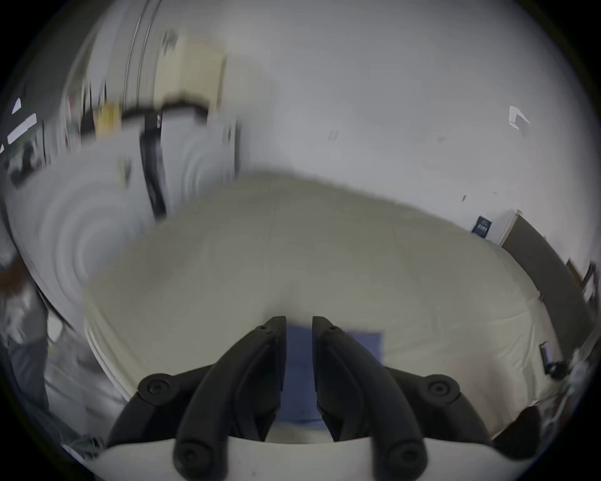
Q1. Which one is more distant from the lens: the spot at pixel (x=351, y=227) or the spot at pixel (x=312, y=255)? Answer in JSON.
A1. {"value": "spot at pixel (x=351, y=227)"}

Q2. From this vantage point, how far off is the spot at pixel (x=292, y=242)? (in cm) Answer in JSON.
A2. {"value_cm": 52.9}

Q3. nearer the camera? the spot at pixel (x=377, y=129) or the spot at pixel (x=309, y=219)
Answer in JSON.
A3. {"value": "spot at pixel (x=309, y=219)"}

